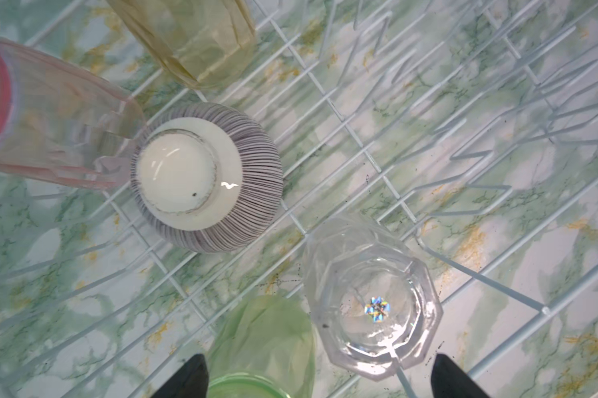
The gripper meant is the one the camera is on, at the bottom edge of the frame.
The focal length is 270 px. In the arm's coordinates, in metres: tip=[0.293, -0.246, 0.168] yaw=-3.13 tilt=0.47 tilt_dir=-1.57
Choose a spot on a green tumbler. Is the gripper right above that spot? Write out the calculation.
Green tumbler: at (262, 365)
Going straight down, the gripper lands at: (314, 323)
Error right in the picture ~ -0.028 m
Error up in the picture ~ -0.026 m
Picture right, in the arm's axes = (cos(yaw), sin(yaw)) = (cos(-3.13), sin(-3.13)) = (-1.000, -0.012)
Picture up, in the arm's axes = (-sin(yaw), cos(yaw)) = (0.012, -1.000)
Move = error right * picture right + error up * picture up = -0.028 * (-1.000, -0.012) + (-0.026) * (0.012, -1.000) = (0.028, 0.026) m
Target = tip + move = (0.293, -0.246) + (0.028, 0.026) = (0.321, -0.220) m
Distance to move = sqrt(0.028**2 + 0.026**2) = 0.038 m
Lined up (within 0.02 m)? 0.038 >= 0.02, so no
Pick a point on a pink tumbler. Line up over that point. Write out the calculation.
Pink tumbler: at (0, 104)
Going straight down, the gripper lands at: (314, 323)
Error right in the picture ~ -0.156 m
Error up in the picture ~ 0.102 m
Picture right, in the arm's axes = (cos(yaw), sin(yaw)) = (cos(-3.13), sin(-3.13)) = (-1.000, -0.012)
Picture up, in the arm's axes = (-sin(yaw), cos(yaw)) = (0.012, -1.000)
Move = error right * picture right + error up * picture up = -0.156 * (-1.000, -0.012) + 0.102 * (0.012, -1.000) = (0.157, -0.100) m
Target = tip + move = (0.293, -0.246) + (0.157, -0.100) = (0.450, -0.346) m
Distance to move = sqrt(0.157**2 + (-0.100)**2) = 0.186 m
Lined up already (within 0.02 m)? 0.186 >= 0.02, so no
